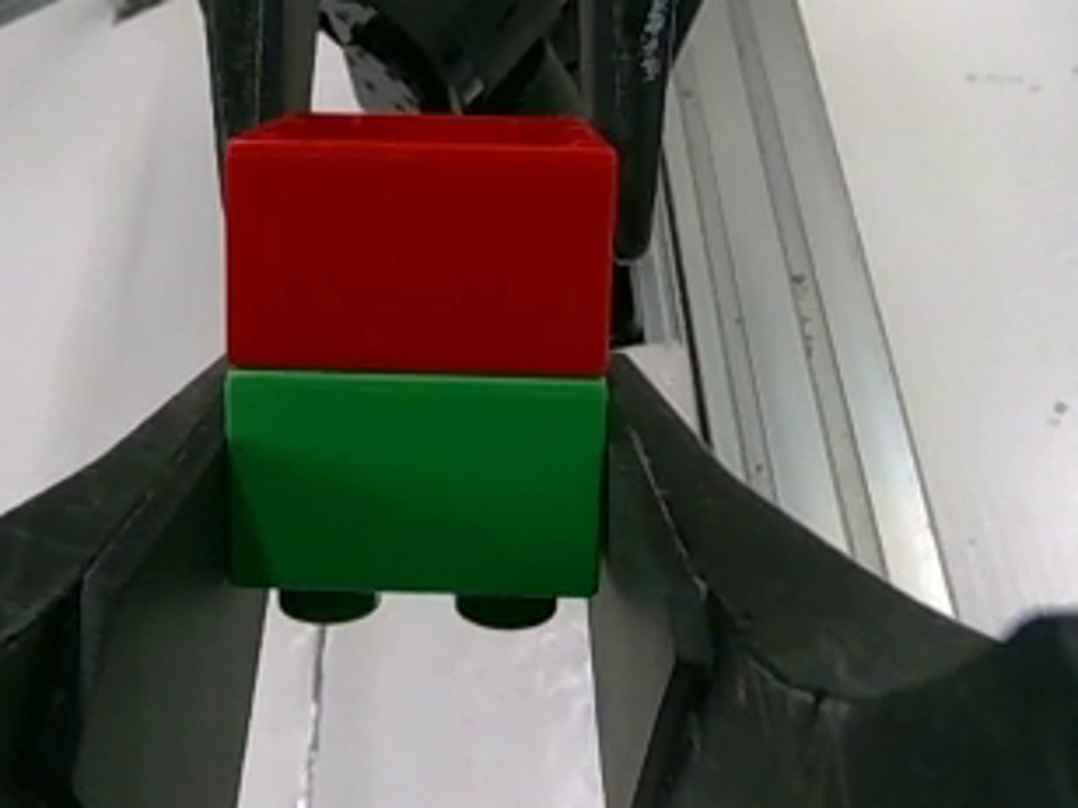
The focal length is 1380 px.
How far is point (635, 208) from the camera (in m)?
0.144
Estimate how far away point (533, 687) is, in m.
0.438
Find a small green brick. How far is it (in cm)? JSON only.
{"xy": [376, 484], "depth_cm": 11.6}
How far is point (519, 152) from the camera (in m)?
0.112
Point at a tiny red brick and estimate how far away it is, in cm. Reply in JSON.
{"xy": [432, 246], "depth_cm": 11.3}
